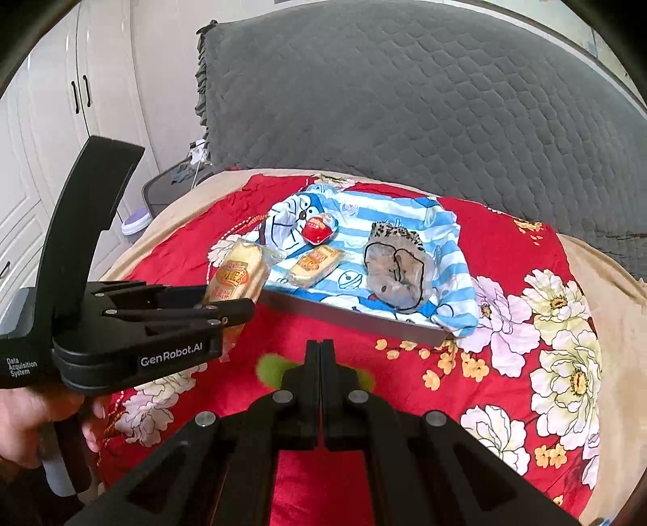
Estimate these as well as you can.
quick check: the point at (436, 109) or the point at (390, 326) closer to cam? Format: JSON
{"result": "point at (390, 326)"}
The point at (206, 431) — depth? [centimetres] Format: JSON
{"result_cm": 6.0}
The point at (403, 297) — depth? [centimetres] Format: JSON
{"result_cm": 29.5}
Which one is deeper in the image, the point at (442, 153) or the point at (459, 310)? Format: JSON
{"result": "point at (442, 153)"}
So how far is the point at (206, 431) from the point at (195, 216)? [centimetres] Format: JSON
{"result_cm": 57.4}
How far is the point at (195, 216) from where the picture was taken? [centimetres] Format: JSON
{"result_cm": 52.5}
